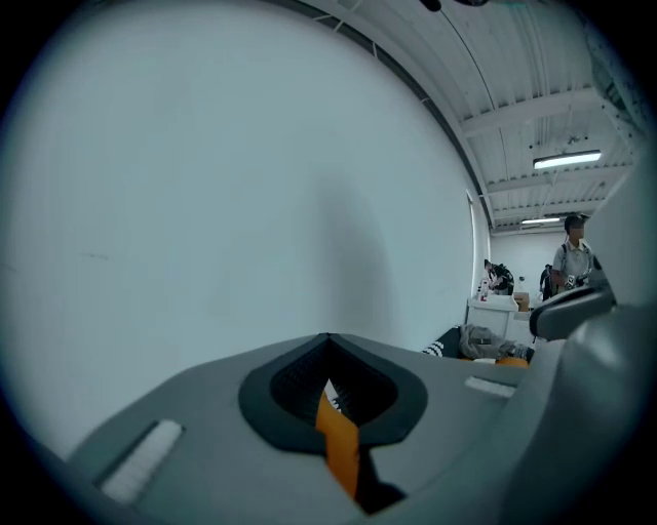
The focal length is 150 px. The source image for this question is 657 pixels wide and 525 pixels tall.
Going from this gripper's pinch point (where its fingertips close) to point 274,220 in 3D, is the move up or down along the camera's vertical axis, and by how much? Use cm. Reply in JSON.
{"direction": "up", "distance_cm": 13.5}

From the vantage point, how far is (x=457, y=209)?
1055mm

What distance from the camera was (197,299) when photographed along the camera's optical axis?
8.82 inches

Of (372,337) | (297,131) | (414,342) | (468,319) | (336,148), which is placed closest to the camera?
(297,131)

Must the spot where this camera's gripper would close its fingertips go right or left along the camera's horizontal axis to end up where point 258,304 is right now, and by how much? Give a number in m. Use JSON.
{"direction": "left", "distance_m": 0.147}

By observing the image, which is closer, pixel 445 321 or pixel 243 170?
pixel 243 170

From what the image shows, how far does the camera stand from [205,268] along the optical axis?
0.235m

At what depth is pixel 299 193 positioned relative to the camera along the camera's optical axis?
33.8 cm

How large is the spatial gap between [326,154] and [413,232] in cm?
45.6

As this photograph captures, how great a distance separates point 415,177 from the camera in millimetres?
648

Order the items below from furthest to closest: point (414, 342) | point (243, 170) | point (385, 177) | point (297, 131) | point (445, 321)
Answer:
1. point (445, 321)
2. point (414, 342)
3. point (385, 177)
4. point (297, 131)
5. point (243, 170)

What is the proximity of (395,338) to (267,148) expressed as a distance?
28.20 inches

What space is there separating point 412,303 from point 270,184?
646 mm

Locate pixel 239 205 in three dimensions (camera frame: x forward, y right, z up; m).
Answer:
(0.269, -0.173, 0.106)

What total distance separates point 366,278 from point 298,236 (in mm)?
236

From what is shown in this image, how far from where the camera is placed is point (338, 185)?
0.398 meters

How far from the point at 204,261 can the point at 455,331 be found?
132.3 centimetres

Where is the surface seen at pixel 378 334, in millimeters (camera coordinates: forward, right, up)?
(468, 164, -247)

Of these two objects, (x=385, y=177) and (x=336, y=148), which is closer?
(x=336, y=148)

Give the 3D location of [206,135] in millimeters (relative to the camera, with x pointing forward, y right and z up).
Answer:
(220, -255, 261)

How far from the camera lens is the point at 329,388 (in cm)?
35.2

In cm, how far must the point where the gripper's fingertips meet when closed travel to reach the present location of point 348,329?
32.6

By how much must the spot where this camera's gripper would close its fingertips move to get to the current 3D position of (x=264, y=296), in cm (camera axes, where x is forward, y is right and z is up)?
(18.2, -13.6, -2.0)

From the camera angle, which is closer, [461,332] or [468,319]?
[461,332]

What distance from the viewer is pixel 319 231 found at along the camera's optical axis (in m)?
0.365

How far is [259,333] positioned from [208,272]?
15.4cm

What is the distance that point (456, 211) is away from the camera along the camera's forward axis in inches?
40.58
